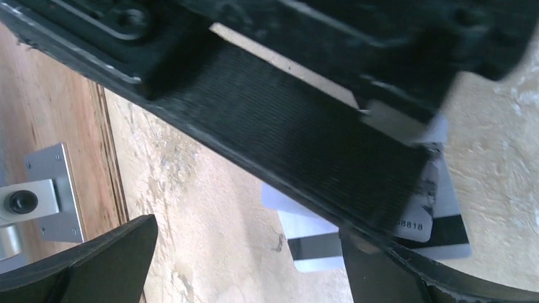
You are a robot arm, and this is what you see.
(1) If the white striped cards located at [441, 234] were stacked directly on top of the metal bracket, which way would the white striped cards located at [441, 234] have to shift sideways in the image: left or right?
Solution: left
(2) If the photo were cut vertically halfway between the metal bracket and the white striped cards located at [441, 234], would the metal bracket be on the right or left piece?
Solution: left
(3) Which of the metal bracket or the white striped cards located at [441, 234] could a straight wire from the camera reach using the shorter length?
Solution: the white striped cards
(4) If the two were slid sideways, each keeping its distance from the camera, until they overlapped in the picture, which of the white striped cards located at [441, 234] or the metal bracket would be partly hidden?
Solution: the metal bracket
